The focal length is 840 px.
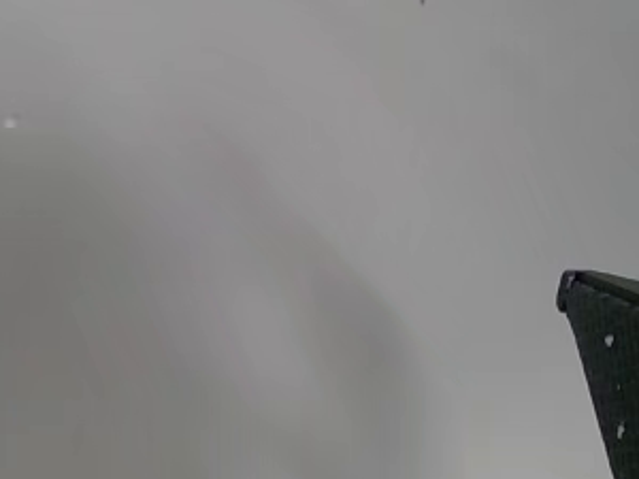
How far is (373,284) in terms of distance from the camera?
192 mm

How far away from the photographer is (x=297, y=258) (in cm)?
19.0

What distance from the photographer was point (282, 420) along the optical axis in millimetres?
174

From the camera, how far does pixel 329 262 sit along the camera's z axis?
0.191 meters

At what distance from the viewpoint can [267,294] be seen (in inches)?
7.27

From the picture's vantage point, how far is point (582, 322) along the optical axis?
0.107m

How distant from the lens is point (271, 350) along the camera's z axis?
18.0 centimetres
